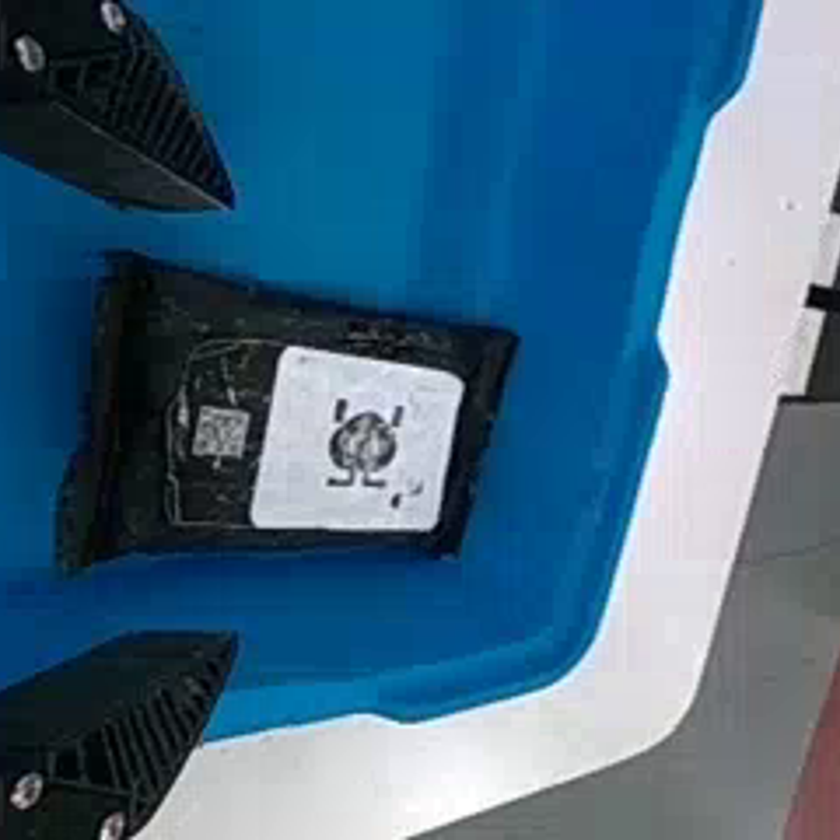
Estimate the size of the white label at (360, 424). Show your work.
True span: about 5.9 cm
Endpoints: (343, 531), (372, 358)
Apparent span = sqrt((372 - 343)^2 + (531 - 358)^2) = 175 px
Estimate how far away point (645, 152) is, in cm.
23.6
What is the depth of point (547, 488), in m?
0.266
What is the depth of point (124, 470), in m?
0.211
